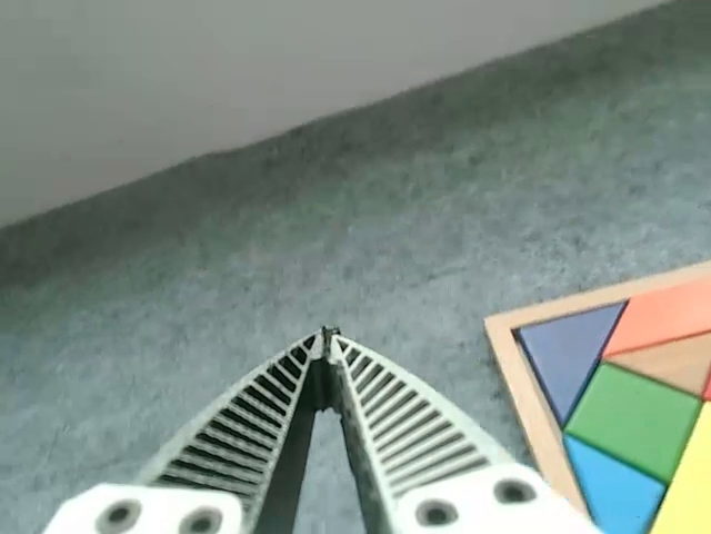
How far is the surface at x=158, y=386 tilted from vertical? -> about 90°
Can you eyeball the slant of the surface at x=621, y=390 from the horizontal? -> about 0°
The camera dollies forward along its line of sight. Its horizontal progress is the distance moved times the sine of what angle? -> about 49°
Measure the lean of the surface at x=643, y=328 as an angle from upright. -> about 88°
